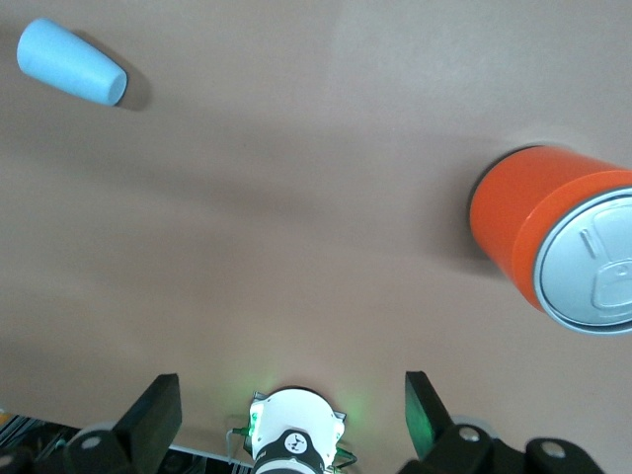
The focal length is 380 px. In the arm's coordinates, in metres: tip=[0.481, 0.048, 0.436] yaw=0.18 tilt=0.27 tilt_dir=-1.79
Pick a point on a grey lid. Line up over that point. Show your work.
Grey lid: at (583, 272)
Going straight down, the gripper lands at: (339, 173)
Gap right in the image ≈ 0.257 m
Gap up in the image ≈ -0.059 m
Image right, in the arm's axes = (cos(yaw), sin(yaw)) = (cos(0.18), sin(0.18)) = (0.984, 0.179)
Image up, in the arm's axes = (-sin(yaw), cos(yaw)) = (-0.179, 0.984)
Move = gap right * image right + gap up * image up = 0.257 * (0.984, 0.179) + (-0.059) * (-0.179, 0.984) = (0.263, -0.012) m
New position = tip + move = (0.481, 0.048) + (0.263, -0.012) = (0.744, 0.036) m
Length of the move = sqrt(0.263^2 + (-0.012)^2) = 0.263 m
Lined up already (within 0.02 m)? 0.263 >= 0.02, so no
